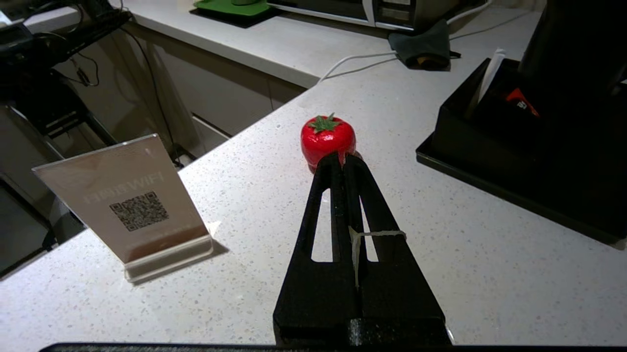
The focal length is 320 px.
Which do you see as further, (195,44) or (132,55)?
(132,55)

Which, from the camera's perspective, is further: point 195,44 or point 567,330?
point 195,44

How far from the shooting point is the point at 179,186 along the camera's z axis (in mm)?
321

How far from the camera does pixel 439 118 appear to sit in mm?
395

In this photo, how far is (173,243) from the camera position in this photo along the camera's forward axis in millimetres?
366

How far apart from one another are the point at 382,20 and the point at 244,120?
0.52 meters

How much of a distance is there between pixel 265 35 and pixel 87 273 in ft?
2.27

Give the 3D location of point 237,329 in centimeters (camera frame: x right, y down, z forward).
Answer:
(-7.5, 14.5, 30.7)

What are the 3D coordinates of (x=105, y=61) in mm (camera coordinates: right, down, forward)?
(-906, -516, 1358)

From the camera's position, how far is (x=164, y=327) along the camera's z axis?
0.31 metres

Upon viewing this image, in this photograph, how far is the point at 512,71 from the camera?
0.45 m

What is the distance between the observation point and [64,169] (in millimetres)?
266

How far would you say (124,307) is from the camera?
1.083 ft

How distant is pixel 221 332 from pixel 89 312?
0.15m

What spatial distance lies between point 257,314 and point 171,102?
52.10 inches

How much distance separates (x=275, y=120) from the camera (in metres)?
0.55

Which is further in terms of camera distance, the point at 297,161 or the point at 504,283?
the point at 297,161
